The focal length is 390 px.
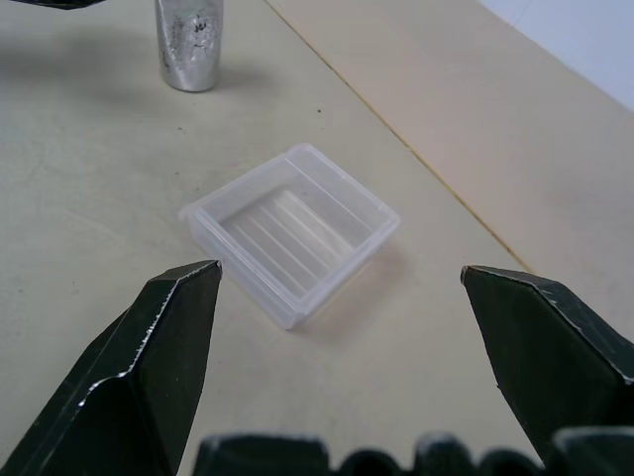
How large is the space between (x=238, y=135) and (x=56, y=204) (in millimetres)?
139

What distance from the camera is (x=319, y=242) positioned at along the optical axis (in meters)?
0.272

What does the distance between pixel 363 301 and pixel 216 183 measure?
0.132 metres

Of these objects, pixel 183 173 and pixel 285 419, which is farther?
pixel 183 173

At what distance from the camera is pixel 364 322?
24.4cm

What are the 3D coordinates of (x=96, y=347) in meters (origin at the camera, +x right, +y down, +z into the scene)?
(-0.035, 0.017, 0.063)

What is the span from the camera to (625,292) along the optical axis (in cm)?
31.6

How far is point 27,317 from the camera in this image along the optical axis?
196mm

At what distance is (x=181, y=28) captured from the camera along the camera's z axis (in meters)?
0.297

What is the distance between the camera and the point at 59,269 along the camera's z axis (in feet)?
0.705

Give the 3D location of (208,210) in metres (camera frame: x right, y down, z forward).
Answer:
(-0.065, -0.018, 0.248)

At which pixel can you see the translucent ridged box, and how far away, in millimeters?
(290, 232), 271 millimeters

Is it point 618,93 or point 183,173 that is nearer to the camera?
point 183,173

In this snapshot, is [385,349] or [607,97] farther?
[607,97]

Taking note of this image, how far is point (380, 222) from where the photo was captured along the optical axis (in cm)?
27.0

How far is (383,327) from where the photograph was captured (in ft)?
0.803

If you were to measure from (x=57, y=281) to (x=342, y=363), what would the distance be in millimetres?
164

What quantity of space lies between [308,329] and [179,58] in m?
0.239
